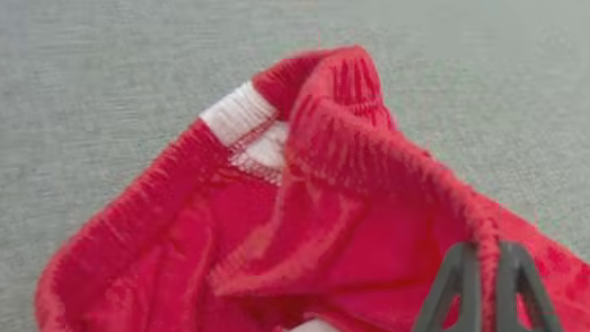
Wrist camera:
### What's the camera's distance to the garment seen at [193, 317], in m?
0.174 m

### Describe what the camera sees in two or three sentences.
A crumpled red garment with a gathered elastic waistband and white patches lies on a grey-green, fabric-like surface. Two dark gripper fingers reach in from the bottom right, on either side of part of the band. The picture is somewhat blurry.

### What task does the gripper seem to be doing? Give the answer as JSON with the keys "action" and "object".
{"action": "grasping by the waistband", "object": "red garment"}

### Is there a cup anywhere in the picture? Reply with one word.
No

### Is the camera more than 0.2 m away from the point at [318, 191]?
no

